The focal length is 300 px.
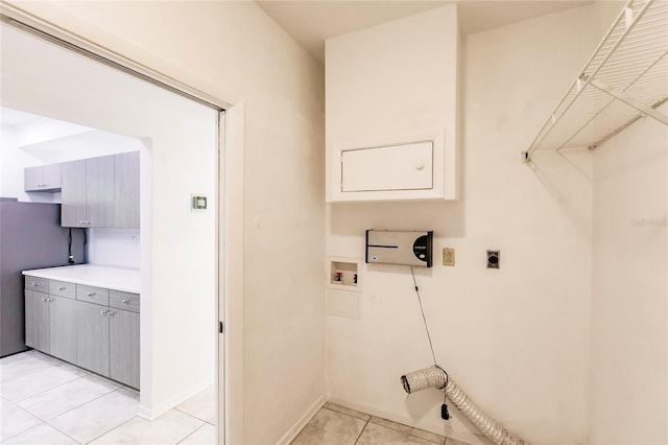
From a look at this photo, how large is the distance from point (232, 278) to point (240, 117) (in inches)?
32.5

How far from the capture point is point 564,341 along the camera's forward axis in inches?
69.4

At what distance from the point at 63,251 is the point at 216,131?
3599mm

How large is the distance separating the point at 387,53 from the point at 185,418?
292cm

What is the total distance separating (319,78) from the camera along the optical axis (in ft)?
7.64

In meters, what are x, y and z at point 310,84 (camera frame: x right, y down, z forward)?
(-0.17, -1.00, 2.21)

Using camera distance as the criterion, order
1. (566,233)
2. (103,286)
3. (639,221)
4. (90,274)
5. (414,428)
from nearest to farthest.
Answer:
1. (639,221)
2. (566,233)
3. (414,428)
4. (103,286)
5. (90,274)

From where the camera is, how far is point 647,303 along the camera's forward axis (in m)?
1.11

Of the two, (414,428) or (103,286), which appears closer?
(414,428)

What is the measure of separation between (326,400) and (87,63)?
2608mm

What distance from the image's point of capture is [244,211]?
1618 millimetres

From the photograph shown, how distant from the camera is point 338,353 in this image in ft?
7.68

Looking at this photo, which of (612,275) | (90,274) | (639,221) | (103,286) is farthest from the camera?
(90,274)

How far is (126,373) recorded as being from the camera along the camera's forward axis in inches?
101

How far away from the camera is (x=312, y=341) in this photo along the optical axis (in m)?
2.23

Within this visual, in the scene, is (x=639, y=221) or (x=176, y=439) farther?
(x=176, y=439)

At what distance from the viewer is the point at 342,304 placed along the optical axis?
7.61 ft

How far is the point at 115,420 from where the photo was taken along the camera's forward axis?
2252 mm

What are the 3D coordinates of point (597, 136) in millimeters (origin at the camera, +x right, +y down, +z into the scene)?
(1297, -424, 1498)

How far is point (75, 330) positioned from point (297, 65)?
3.23m

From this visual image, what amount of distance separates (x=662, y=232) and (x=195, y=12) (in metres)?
1.97

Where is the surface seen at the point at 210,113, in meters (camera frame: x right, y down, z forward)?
(-0.95, -0.84, 2.34)

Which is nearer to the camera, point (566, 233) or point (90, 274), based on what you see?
point (566, 233)
